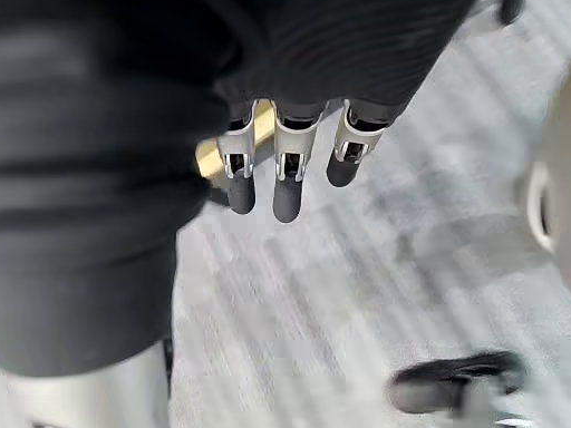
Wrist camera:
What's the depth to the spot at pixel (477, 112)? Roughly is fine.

The depth is 53 centimetres.

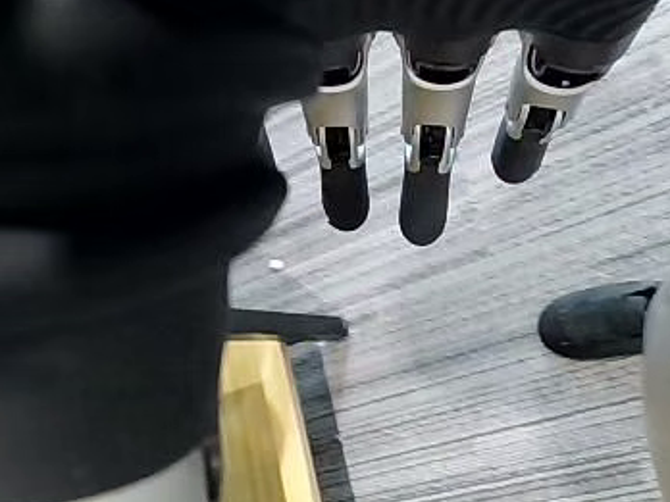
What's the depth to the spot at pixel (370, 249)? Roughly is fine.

The depth is 66 centimetres.

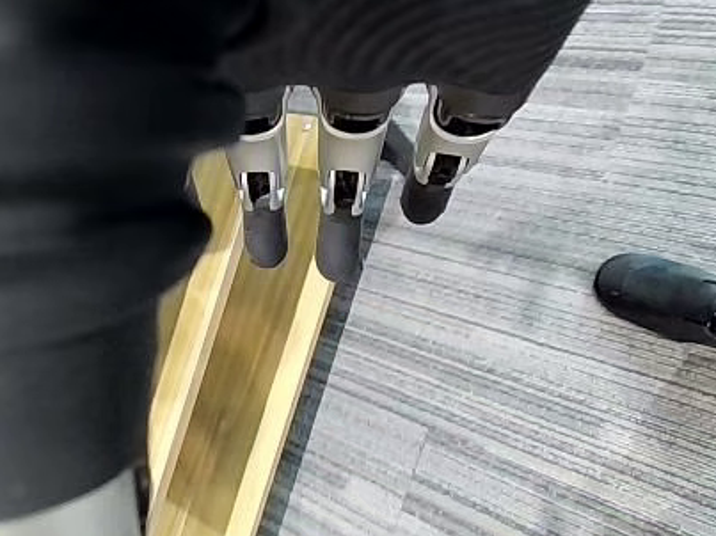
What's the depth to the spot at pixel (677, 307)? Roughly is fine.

The depth is 50 centimetres.

